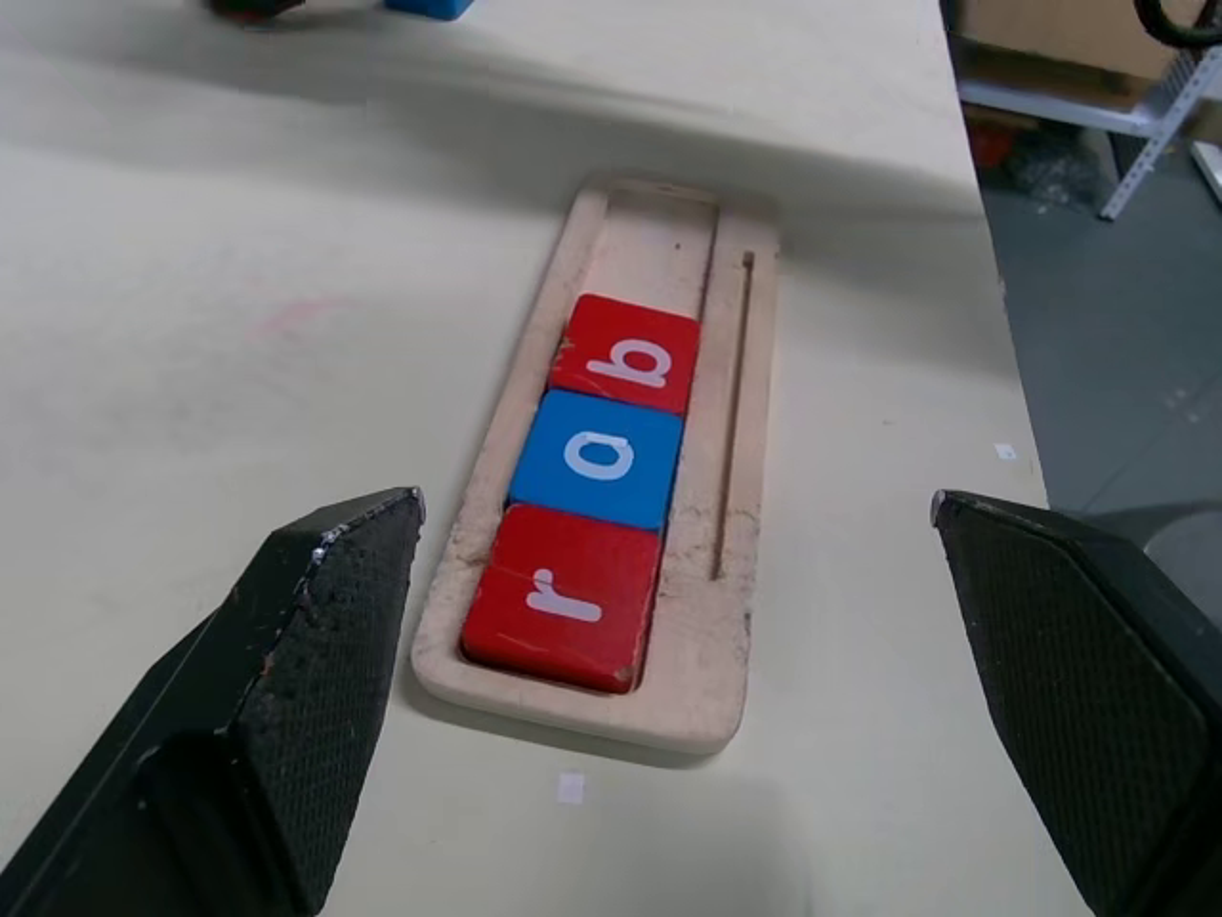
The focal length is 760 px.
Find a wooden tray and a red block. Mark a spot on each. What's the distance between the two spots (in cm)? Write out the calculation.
Wooden tray: at (676, 249), depth: about 21.0 cm
Red block: at (562, 606), depth: about 13.1 cm
Offset across the image: about 8.9 cm
Depth offset = 21.0 - 13.1 = 7.9 cm
Distance = sqrt(offset across the image^2 + depth offset^2) = sqrt(8.9^2 + 7.9^2) = 11.9 cm
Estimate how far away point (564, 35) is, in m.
0.301
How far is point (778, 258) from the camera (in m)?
0.209
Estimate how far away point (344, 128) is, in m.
0.243
